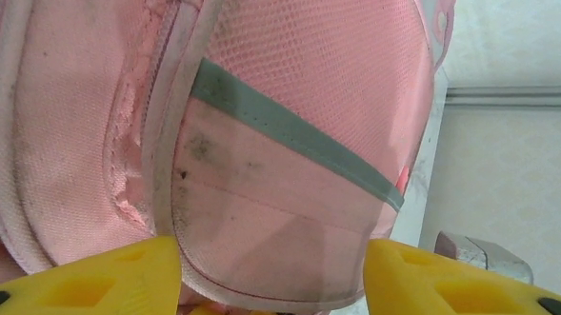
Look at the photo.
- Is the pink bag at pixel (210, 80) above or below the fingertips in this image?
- Above.
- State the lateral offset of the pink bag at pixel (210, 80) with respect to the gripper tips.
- Left: 17 millimetres.
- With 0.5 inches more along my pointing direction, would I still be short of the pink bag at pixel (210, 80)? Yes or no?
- Yes.
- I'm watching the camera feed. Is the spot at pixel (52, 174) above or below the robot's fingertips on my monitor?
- Above.
